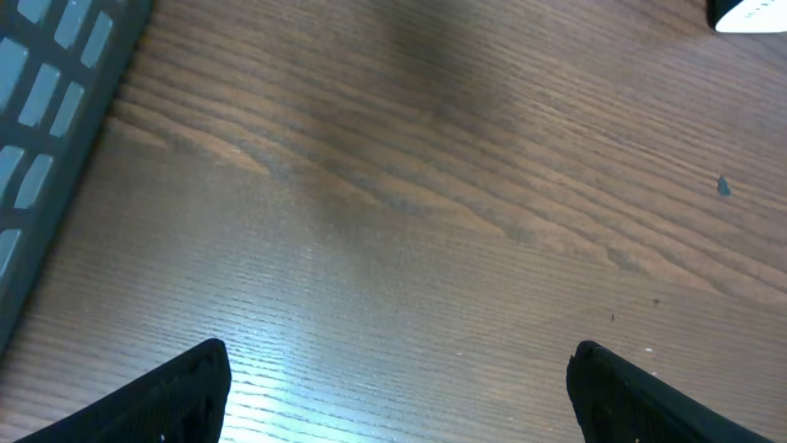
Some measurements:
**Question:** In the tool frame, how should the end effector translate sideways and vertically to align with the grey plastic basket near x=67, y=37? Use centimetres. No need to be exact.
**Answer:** The gripper should go 14 centimetres to the left and 7 centimetres up.

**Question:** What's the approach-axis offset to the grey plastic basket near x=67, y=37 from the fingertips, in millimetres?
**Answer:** 112 millimetres ahead.

